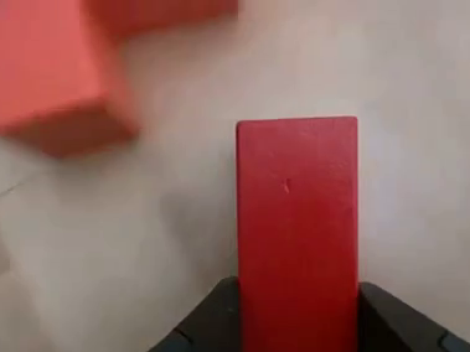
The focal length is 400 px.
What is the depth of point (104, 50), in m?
0.11
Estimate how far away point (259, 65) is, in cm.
12.1
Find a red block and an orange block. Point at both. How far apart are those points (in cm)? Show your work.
Red block: at (295, 153), depth ~ 9.8 cm
Orange block: at (55, 104), depth ~ 9.3 cm
Offset across the image ~ 5.7 cm
Depth offset = 9.8 - 9.3 = 0.5 cm
Distance = sqrt(offset across the image**2 + depth offset**2) = sqrt(5.7**2 + 0.5**2) = 5.7 cm
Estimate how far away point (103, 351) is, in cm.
11.9
